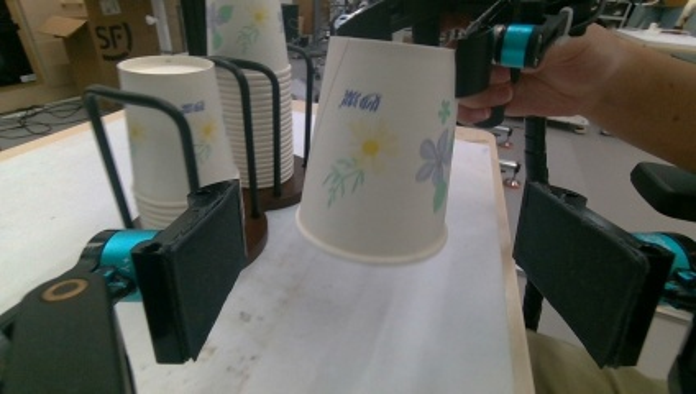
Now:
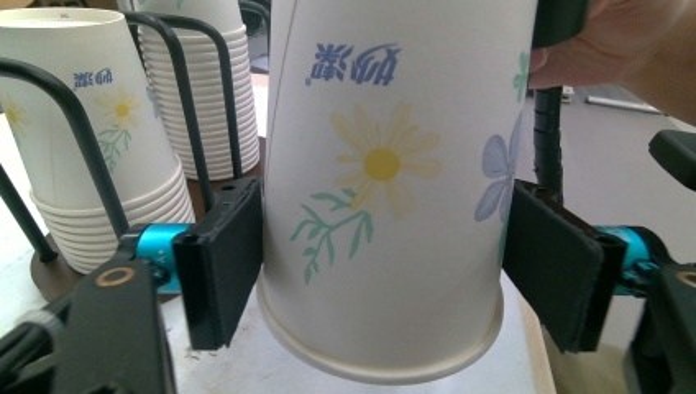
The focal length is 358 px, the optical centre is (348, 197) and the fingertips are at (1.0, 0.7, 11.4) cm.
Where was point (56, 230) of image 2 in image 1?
[146, 216]
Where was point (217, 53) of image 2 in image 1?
[271, 87]
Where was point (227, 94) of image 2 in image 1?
[275, 118]
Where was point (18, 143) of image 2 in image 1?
[133, 152]
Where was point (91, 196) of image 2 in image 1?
[179, 193]
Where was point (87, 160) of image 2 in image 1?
[186, 164]
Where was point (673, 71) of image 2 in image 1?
[619, 110]
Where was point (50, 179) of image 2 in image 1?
[151, 179]
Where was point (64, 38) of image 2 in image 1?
[178, 80]
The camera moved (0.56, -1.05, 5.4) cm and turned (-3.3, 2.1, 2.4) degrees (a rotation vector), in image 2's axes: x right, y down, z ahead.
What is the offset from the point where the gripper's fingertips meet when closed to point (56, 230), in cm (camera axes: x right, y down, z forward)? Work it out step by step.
Match in image 1: (146, 216)
Lens distortion: small
Without the rotation = (146, 216) rotated by (3.3, -2.1, -2.4) degrees = (129, 204)
Shift in x = 129 - 56 = 73 px
Pixels from centre = 129 - 348 = -219 px
Depth = (focal length * move right - pixels from centre * move ahead) / shift = (358 * 0.56 - (-219) * 5.4) / 73 = (200.48 - (-1182.6)) / 73 = 1383.08 / 73 = 18.9 cm
Right of the camera ~ -15.6 cm
Down from the camera ~ 1.8 cm
From the fingertips = (right, down, depth) - fingertips = (-15.6, 1.8, 18.9) - (1.0, 0.7, 11.4) = (-16.6, 1.1, 7.5) cm
Would the fingertips close on that exact spot? no
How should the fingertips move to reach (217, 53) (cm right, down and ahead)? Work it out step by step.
Match in image 1: (271, 87)
Lens distortion: small
Without the rotation = (271, 87) rotated by (3.3, -2.1, -2.4) degrees = (250, 67)
Shift in x = 250 - 217 = 33 px
Pixels from centre = 250 - 348 = -98 px
Depth = (focal length * move right - pixels from centre * move ahead) / shift = (358 * 0.56 - (-98) * 5.4) / 33 = (200.48 - (-529.2)) / 33 = 729.68 / 33 = 22.1 cm
Right of the camera = (x - centre x) * depth / focal length = (217 - 348) * 22.1 / 358 = -8.1 cm
Down from the camera = (y - centre y) * depth / focal length = (53 - 197) * 22.1 / 358 = -8.9 cm
From the fingertips = (right, down, depth) - fingertips = (-8.1, -8.9, 22.1) - (1.0, 0.7, 11.4) = (-9.1, -9.6, 10.7) cm
Would the fingertips close on that exact spot? no
